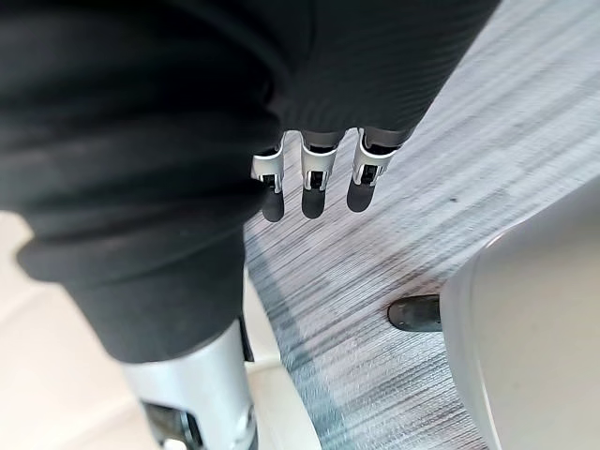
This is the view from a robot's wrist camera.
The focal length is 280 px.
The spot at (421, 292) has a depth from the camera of 21.3 inches.
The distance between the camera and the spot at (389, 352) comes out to 21.4 inches.
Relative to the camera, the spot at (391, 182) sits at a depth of 23.8 inches.
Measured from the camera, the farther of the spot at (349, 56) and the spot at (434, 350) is the spot at (434, 350).
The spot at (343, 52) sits 2.2 inches from the camera.
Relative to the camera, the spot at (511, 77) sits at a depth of 22.0 inches.
